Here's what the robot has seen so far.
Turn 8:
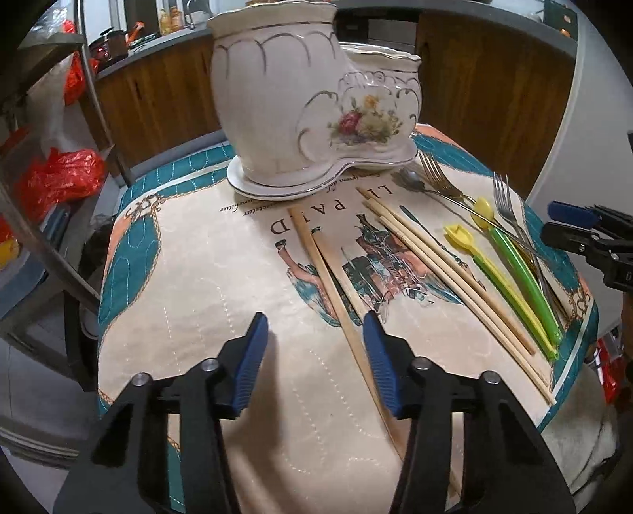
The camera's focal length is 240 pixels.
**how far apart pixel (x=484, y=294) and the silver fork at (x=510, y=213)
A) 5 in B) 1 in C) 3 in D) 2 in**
A

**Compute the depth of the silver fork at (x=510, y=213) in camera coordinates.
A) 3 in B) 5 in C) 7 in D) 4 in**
C

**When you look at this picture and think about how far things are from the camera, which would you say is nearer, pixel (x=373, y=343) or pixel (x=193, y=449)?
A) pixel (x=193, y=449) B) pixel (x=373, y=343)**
A

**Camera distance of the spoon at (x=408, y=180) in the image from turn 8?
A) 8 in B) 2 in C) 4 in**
A

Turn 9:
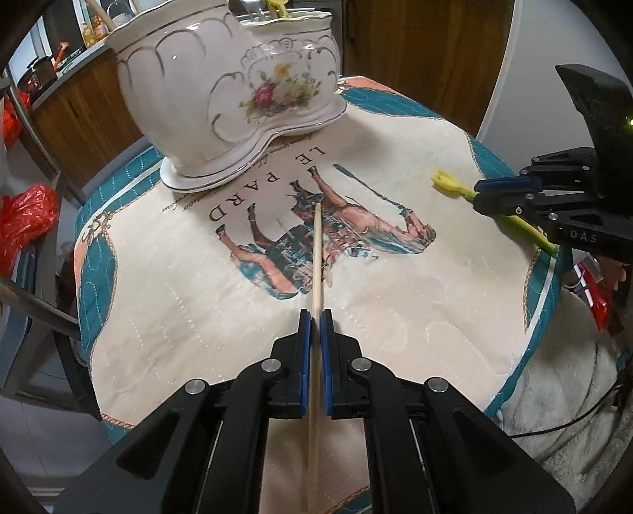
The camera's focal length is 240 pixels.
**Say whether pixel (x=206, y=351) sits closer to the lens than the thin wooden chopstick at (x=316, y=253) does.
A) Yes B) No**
A

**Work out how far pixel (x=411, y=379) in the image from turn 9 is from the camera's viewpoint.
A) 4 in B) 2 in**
A

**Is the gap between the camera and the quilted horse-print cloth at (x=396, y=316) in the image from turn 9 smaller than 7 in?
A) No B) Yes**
B

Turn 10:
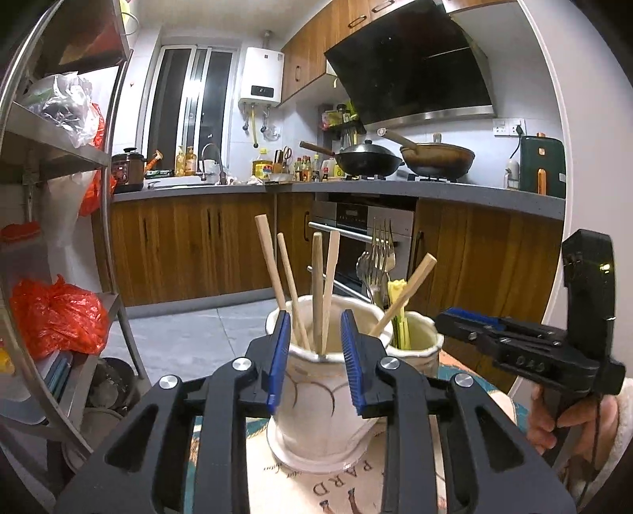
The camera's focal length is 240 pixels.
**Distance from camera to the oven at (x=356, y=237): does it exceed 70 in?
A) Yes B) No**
B

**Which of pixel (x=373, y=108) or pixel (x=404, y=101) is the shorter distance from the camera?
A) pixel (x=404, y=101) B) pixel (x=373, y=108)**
A

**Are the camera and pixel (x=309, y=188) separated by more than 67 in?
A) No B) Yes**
A

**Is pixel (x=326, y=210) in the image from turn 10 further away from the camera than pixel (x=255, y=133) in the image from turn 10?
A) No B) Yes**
A

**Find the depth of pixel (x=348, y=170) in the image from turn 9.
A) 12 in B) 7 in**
B

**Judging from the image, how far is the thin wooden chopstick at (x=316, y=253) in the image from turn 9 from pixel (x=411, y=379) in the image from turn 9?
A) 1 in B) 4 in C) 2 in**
B

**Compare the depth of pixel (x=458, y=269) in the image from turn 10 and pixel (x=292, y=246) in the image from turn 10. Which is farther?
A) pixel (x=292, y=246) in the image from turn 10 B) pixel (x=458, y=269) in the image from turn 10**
A

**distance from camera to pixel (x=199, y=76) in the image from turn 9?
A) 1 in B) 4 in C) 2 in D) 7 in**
B

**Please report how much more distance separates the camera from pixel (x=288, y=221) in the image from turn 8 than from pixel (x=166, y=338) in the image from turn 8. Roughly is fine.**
2 in.

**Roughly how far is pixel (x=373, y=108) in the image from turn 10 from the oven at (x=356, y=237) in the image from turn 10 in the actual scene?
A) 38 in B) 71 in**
A

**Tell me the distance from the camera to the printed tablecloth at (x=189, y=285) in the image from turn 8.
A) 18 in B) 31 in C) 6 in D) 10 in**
C

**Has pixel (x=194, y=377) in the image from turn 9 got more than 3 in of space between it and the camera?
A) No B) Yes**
B

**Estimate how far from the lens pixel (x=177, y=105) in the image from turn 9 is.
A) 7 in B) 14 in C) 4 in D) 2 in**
C

